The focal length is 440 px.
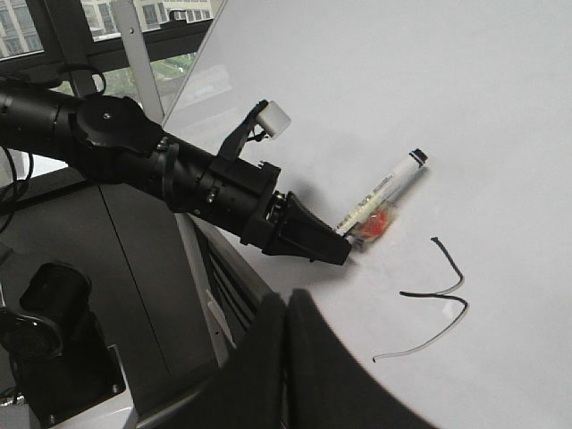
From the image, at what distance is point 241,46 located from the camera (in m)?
0.737

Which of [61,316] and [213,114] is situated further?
[213,114]

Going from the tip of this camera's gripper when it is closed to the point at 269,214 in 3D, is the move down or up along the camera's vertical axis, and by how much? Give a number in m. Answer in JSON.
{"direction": "up", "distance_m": 0.024}

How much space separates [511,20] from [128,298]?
3.580 ft

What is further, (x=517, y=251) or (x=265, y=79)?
(x=265, y=79)

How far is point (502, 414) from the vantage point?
0.929 feet

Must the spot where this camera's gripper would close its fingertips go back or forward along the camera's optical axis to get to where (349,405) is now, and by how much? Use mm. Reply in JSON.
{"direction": "back", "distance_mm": 52}

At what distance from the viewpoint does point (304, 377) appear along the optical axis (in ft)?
0.244

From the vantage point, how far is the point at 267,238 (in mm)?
356

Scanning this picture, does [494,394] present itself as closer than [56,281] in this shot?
Yes

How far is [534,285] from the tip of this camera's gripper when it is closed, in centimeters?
23.9

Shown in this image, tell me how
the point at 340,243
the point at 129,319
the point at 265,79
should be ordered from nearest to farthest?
the point at 340,243 < the point at 265,79 < the point at 129,319

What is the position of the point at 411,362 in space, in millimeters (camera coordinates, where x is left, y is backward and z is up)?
(-94, -338, -121)

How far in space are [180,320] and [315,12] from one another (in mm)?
981

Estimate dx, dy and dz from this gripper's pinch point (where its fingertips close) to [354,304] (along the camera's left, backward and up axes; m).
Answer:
(-0.058, -0.277, -0.057)

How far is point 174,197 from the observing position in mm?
362

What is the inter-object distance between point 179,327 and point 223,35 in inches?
33.73

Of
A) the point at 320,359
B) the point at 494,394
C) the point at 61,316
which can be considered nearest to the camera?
the point at 320,359

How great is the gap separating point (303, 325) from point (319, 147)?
1.387 ft

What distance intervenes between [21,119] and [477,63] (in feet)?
1.220

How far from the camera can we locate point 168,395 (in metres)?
1.386

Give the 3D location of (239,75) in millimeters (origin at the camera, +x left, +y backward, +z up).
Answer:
(81, -712, 210)

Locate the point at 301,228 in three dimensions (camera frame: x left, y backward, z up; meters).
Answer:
(-0.010, -0.372, -0.020)

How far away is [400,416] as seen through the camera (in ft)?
0.205

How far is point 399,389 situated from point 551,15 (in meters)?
0.309

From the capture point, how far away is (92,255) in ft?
3.506

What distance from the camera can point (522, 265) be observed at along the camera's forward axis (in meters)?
0.301
